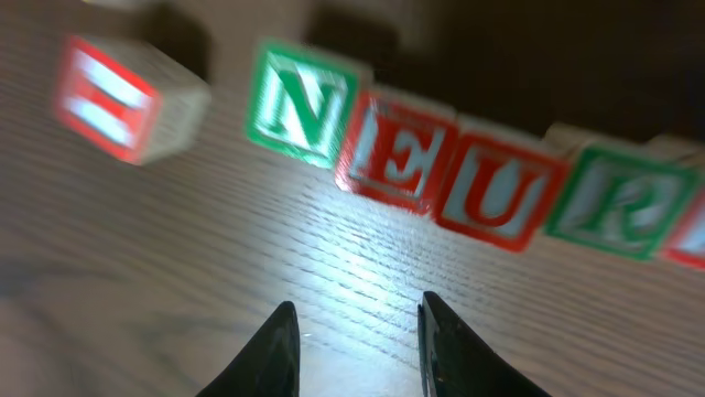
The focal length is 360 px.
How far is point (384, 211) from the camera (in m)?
0.14
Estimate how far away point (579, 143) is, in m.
0.09
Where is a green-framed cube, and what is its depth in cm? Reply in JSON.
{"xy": [628, 193], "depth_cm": 9.4}
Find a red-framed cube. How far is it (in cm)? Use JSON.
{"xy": [402, 130], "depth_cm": 10.0}
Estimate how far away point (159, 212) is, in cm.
16.6
